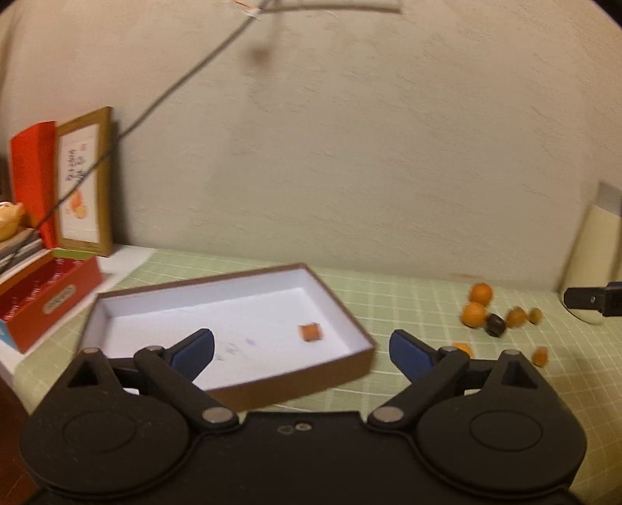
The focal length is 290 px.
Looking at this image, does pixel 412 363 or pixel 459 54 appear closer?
pixel 412 363

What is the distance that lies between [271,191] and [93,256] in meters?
0.36

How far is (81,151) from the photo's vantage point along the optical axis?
1.671 ft

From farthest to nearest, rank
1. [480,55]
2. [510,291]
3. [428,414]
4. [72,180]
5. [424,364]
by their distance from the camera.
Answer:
1. [72,180]
2. [510,291]
3. [480,55]
4. [424,364]
5. [428,414]

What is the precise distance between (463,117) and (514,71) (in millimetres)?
160

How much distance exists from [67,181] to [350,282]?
2.432ft

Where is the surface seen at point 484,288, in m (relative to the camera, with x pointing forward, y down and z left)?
(0.417, 0.041, -0.299)

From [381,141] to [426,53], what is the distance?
0.628 feet

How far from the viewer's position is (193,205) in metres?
0.57

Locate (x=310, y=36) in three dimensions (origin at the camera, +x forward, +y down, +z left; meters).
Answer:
(0.391, -0.397, -0.009)

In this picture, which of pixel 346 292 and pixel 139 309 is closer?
pixel 139 309

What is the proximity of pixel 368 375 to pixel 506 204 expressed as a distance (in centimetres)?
41.1

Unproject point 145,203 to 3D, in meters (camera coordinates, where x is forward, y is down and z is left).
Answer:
(0.590, -0.141, 0.369)

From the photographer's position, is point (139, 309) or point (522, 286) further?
point (522, 286)

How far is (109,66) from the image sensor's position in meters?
0.46

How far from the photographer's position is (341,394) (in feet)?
0.92

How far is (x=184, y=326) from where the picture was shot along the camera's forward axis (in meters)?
0.37

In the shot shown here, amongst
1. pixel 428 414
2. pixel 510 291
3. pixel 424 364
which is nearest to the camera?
pixel 428 414

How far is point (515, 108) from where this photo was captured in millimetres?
362

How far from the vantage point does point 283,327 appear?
37.9 centimetres

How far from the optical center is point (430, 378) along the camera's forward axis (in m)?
0.08

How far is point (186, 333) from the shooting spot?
13.92 inches

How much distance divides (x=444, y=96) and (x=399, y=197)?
206mm
